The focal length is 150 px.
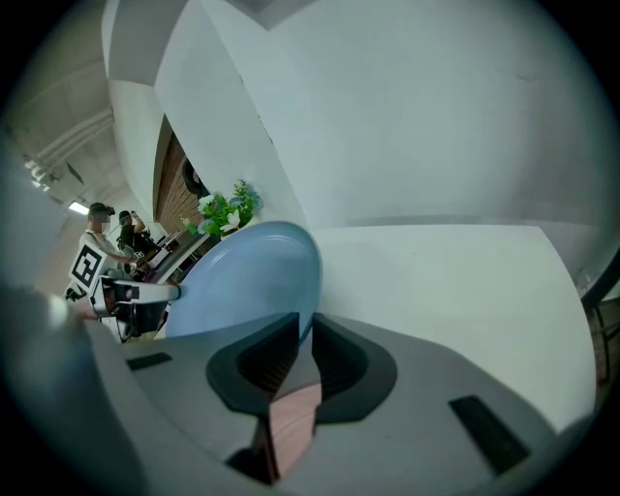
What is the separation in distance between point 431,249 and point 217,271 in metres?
0.35

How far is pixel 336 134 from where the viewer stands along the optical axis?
23.7 cm

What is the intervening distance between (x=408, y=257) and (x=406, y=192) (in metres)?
0.16

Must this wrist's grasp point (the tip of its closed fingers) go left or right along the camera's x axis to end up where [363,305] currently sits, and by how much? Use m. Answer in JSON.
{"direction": "right", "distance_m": 0.080}

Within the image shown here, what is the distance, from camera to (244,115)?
24.0 centimetres

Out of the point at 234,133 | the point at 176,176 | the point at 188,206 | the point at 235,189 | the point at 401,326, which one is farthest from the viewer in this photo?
the point at 188,206

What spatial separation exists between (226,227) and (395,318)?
1.287 ft

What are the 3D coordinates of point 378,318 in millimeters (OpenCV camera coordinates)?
(86, 92, 158)

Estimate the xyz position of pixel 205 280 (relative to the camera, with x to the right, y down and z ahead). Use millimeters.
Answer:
(-169, 62, 211)

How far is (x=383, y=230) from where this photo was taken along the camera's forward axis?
272 mm

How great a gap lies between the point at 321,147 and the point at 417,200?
241mm

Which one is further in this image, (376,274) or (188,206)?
(188,206)

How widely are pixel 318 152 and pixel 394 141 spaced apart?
0.524 feet

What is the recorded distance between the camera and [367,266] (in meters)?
0.22

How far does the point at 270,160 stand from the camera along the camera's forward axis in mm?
294

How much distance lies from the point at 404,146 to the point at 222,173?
0.49 metres

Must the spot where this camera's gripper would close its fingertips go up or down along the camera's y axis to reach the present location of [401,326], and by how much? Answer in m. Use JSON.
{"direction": "down", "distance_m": 0.043}

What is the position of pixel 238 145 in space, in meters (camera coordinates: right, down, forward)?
(-0.167, -0.235, 0.299)

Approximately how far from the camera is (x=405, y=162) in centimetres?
25.2

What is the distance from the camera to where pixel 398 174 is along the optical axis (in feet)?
0.86

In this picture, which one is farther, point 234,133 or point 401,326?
point 234,133

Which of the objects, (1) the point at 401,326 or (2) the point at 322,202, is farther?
(2) the point at 322,202

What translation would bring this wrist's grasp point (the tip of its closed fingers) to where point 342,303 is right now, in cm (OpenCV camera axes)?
(5.5, 3.1, 8.6)

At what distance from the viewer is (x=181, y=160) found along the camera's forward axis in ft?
2.62

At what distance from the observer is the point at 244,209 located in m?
0.36

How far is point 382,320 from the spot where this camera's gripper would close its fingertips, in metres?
0.12

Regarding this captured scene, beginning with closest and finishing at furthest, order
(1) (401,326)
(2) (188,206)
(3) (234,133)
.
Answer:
(1) (401,326)
(3) (234,133)
(2) (188,206)
